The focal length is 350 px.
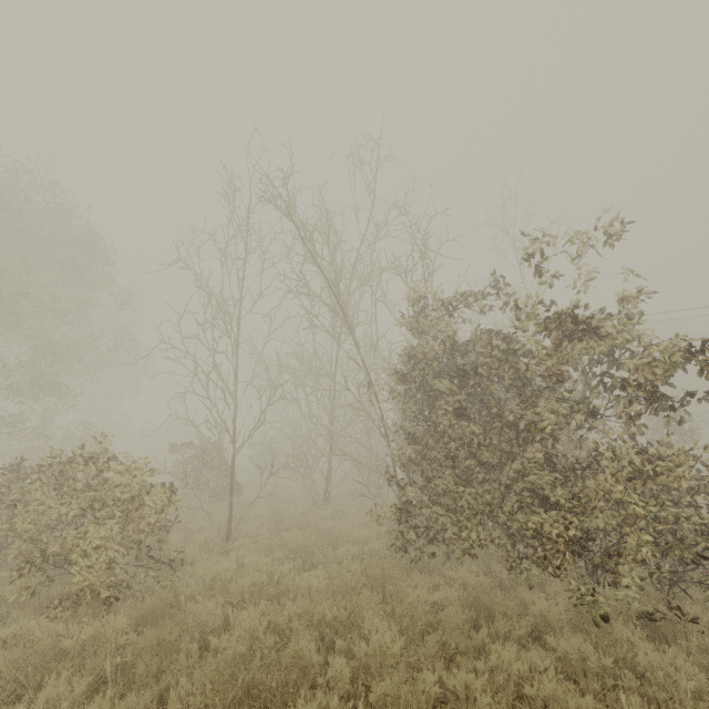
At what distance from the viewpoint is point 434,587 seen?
24.1ft

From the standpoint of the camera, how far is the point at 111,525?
5.95 metres

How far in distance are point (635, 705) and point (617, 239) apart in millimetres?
5936

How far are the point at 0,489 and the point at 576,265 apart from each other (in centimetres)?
1172

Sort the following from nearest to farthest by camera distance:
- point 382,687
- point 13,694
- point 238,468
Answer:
point 382,687, point 13,694, point 238,468

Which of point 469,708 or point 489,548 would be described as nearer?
point 469,708

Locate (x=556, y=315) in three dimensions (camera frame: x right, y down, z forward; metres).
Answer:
(2.83, -0.55, 4.96)

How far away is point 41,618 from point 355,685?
418 centimetres

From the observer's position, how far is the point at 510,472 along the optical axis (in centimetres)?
599

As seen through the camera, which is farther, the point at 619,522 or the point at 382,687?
the point at 619,522

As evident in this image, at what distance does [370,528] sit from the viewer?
10461mm

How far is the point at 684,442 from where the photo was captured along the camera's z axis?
54.2ft

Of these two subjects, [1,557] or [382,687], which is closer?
[382,687]

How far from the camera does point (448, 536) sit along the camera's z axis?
251 inches

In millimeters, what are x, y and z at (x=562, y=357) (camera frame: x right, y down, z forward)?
(2882, 38, 4918)

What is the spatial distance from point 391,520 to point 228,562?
358 cm

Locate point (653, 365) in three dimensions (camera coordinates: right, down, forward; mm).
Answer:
(3918, 138, 4652)

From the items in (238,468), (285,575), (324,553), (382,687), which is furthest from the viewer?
(238,468)

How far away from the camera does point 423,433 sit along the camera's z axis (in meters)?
7.47

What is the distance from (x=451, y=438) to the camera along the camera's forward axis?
643cm

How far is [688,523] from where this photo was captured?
4.83m

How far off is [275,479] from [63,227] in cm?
1666
